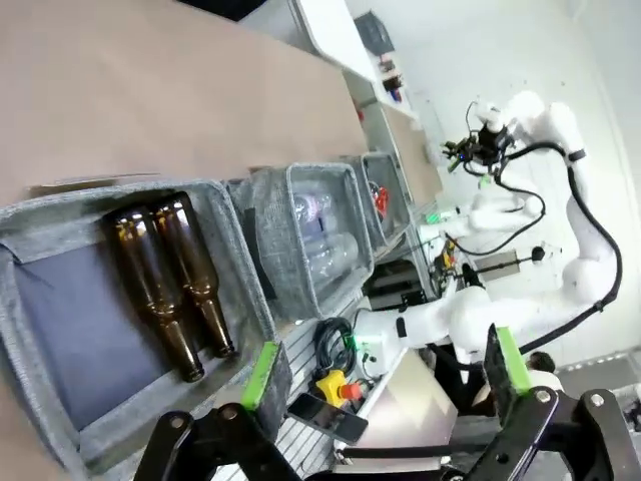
* **nearest to cam (the surface at (415,166)|the surface at (272,257)):** the surface at (272,257)
* **which nearer the surface at (13,311) or the surface at (349,283):** the surface at (13,311)
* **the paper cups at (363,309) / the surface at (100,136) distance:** no paper cups in this image
* **brown bottles position in the image:** (170,285)
